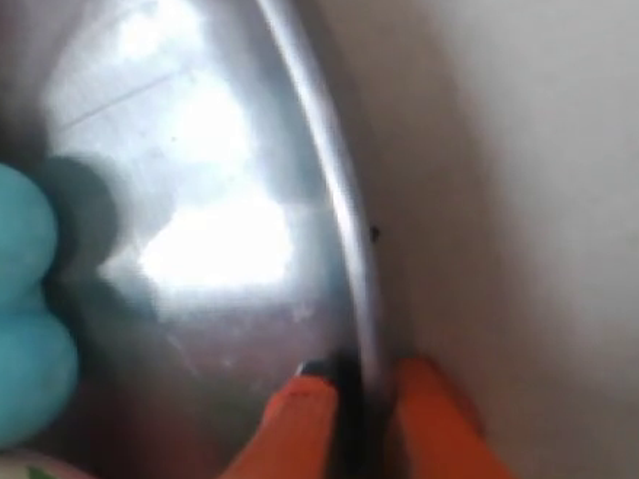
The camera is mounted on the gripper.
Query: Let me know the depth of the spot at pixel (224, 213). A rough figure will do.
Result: 13 centimeters
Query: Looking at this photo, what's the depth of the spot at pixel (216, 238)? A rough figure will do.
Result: 13 centimeters
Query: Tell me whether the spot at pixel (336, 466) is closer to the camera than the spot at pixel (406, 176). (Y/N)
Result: Y
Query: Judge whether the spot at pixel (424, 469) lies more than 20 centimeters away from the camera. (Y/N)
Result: N
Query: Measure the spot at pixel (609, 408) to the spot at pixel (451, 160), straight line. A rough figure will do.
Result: 4 centimeters
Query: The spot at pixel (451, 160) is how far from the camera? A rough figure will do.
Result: 11 centimeters
